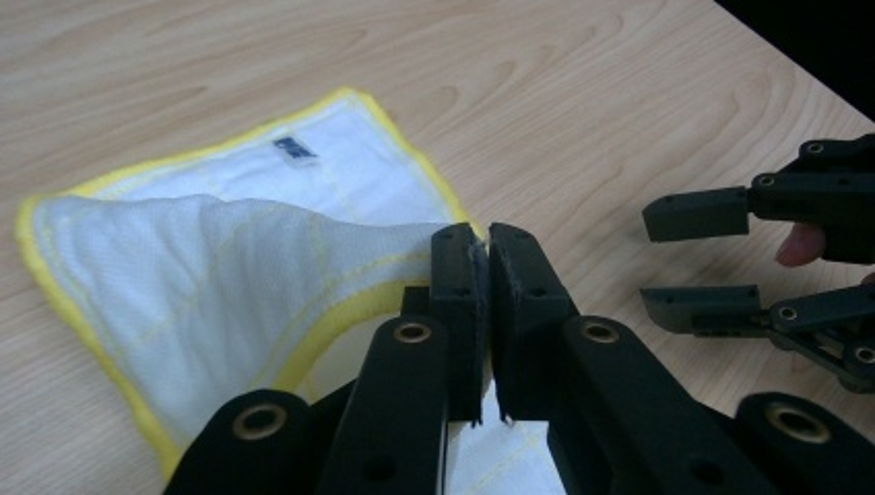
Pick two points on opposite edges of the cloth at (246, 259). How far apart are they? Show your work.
True size ≈ 15.5 cm
Edges: (85, 344), (429, 163)
Apparent size = √((429 − 85)² + (344 − 163)²) = 389 px
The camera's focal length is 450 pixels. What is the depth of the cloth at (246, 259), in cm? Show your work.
Depth = focal length × true size ÷ apparent size = 450 × 15.5 ÷ 389 = 17.9 cm
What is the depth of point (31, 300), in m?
0.161
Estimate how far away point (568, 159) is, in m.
0.248
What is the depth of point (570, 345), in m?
0.069
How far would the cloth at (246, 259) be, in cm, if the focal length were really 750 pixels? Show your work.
Depth = focal length × true size ÷ apparent size = 750 × 15.5 ÷ 389 = 29.9 cm
